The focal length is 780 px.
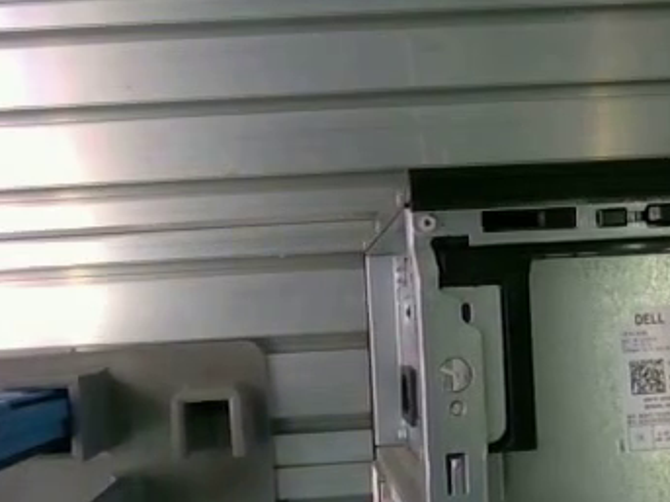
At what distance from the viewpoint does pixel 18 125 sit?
385 millimetres

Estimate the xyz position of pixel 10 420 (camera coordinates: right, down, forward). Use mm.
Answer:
(-114, 60, 267)

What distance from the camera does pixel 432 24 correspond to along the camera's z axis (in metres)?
0.397

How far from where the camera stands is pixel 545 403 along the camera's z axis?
221 mm

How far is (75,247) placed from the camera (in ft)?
1.247

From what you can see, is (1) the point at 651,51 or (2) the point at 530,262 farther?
(1) the point at 651,51

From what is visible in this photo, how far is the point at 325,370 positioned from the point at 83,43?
0.665 feet

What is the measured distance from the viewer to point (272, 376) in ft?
1.236

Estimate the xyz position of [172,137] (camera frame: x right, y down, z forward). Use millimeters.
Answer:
(-81, -56, 387)

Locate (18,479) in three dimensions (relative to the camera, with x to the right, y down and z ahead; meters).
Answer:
(-0.152, 0.110, 0.361)

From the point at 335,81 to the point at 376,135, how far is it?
0.034 meters

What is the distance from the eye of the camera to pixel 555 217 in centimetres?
21.7

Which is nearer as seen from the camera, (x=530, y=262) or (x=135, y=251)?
(x=530, y=262)

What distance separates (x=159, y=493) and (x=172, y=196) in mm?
145

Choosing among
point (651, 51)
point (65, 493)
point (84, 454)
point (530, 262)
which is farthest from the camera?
point (651, 51)

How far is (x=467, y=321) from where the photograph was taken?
21.0 centimetres

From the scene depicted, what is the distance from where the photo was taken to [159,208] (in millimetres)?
383

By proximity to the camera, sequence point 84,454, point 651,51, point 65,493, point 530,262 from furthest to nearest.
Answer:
1. point 651,51
2. point 65,493
3. point 84,454
4. point 530,262

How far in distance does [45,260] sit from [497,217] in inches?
9.78

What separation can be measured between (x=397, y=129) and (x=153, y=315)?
5.99 inches

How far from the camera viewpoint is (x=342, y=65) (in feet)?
1.291

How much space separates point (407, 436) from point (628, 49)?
0.740 feet

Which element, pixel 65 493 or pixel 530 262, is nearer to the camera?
pixel 530 262
